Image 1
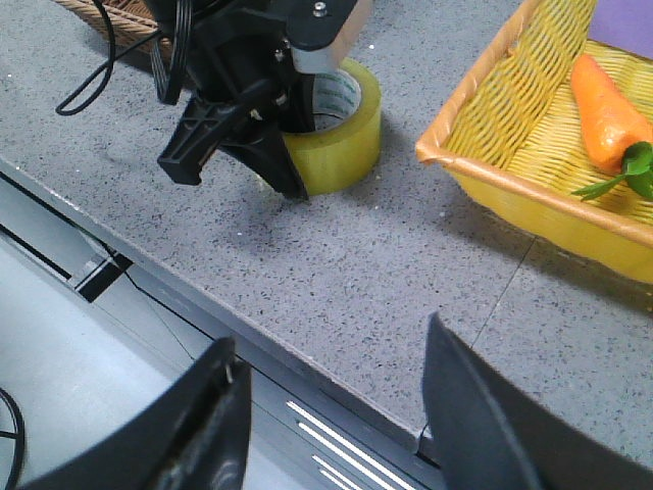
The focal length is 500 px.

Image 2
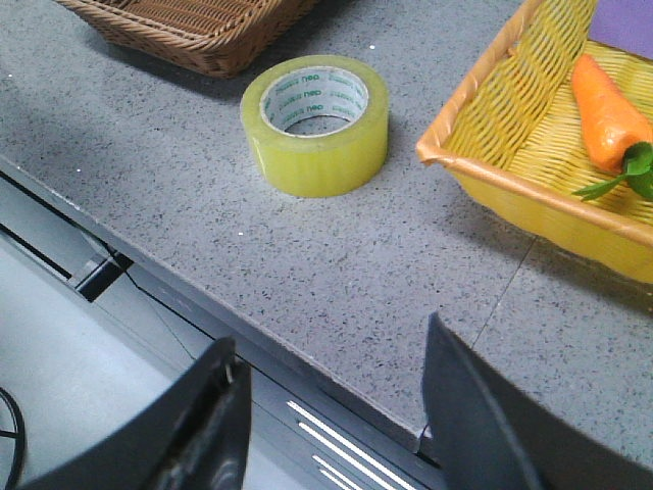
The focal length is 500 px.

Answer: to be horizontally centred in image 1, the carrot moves left.
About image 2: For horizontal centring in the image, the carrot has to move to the left.
